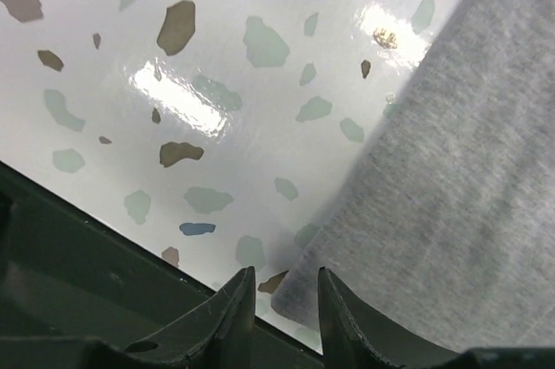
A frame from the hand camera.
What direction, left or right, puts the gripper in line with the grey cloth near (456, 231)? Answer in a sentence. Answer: Relative to the end effector, the grey cloth near (456, 231) falls on the right.
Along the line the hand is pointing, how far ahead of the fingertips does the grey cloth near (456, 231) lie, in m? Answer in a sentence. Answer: In the pointing direction, the distance still to close between the jaws and the grey cloth near (456, 231) is 0.023 m.
